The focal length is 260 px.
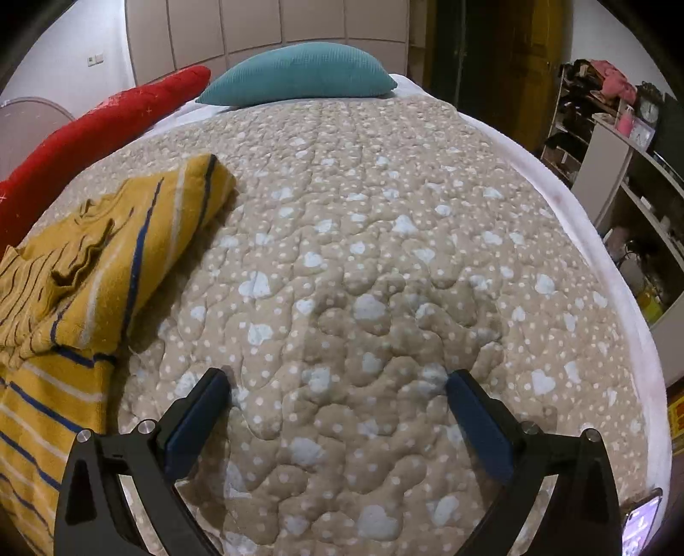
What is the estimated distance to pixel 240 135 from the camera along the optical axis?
0.297m

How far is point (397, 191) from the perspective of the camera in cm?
20.7

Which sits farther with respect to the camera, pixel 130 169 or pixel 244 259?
pixel 130 169

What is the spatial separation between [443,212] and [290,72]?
0.487m

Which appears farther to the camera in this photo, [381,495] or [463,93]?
[463,93]

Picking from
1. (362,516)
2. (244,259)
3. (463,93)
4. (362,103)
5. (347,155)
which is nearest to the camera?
(362,516)

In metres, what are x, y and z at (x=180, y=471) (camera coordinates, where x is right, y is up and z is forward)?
(-0.051, -0.059, 0.062)

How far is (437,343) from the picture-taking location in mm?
129

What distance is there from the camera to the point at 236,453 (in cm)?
9.9

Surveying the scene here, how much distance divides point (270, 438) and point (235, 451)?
0.061ft

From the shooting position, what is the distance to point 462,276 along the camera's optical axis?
0.152m

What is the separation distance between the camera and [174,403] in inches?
3.26

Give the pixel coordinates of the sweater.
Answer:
[98, 265]

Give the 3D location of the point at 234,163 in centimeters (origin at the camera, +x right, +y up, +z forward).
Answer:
(-11.3, 14.8, 25.6)

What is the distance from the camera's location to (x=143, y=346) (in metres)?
0.128

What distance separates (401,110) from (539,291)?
38.9cm

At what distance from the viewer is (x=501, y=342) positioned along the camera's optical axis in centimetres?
12.5

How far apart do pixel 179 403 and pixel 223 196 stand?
16.5 centimetres

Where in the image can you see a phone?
(641,526)
